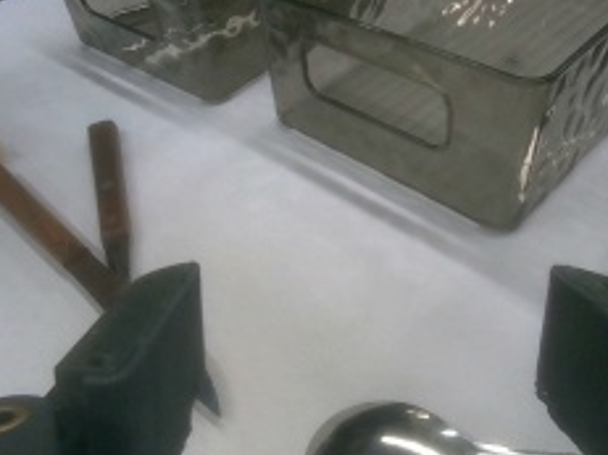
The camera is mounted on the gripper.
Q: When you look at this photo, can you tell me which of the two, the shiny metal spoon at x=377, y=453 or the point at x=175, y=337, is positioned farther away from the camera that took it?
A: shiny metal spoon at x=377, y=453
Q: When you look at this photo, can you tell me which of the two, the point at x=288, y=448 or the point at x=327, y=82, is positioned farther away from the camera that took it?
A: point at x=327, y=82
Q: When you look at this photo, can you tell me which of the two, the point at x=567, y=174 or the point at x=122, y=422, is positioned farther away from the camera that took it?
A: point at x=567, y=174
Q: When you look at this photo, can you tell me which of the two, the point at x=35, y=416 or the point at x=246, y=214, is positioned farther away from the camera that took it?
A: point at x=246, y=214
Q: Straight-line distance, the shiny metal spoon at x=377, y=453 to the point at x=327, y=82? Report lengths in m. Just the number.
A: 0.18
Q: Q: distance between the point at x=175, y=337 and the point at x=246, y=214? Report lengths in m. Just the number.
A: 0.20
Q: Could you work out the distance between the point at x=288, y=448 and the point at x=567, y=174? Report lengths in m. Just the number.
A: 0.18
